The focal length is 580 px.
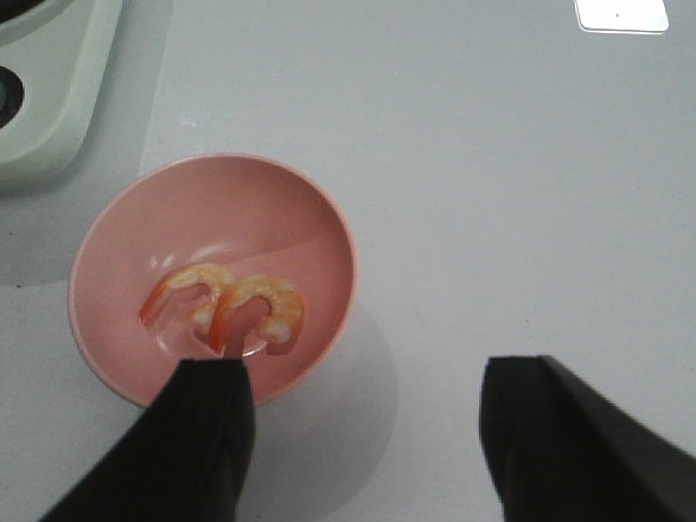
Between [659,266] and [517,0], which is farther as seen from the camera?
[517,0]

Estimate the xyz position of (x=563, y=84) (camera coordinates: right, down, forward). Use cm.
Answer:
(15.1, -12.3, 40.6)

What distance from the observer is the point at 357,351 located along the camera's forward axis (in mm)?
326

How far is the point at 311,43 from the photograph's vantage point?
0.417 meters

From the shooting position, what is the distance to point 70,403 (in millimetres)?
312

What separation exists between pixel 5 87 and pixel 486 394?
31.7cm

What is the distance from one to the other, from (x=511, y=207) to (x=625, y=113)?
0.114 meters

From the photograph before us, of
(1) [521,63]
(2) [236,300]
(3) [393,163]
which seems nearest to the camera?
(2) [236,300]

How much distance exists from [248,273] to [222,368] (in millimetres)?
224

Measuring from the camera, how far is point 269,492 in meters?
0.297

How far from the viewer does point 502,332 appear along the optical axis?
1.089ft

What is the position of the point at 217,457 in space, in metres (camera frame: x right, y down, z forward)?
(-0.019, 0.029, 0.088)

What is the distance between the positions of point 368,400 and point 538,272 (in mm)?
127

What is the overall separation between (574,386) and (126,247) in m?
0.254

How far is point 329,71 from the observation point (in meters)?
0.407

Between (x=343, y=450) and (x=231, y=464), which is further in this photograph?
(x=343, y=450)

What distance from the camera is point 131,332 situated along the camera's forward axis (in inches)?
11.58

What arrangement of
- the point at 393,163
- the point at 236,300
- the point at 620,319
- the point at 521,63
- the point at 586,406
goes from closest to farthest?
1. the point at 586,406
2. the point at 236,300
3. the point at 620,319
4. the point at 393,163
5. the point at 521,63

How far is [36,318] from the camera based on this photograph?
1.083 ft

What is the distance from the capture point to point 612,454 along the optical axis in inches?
3.13

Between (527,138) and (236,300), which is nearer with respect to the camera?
(236,300)

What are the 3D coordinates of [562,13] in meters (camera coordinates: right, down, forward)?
(0.161, -0.185, 0.434)

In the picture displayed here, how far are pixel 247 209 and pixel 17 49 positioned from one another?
158 mm
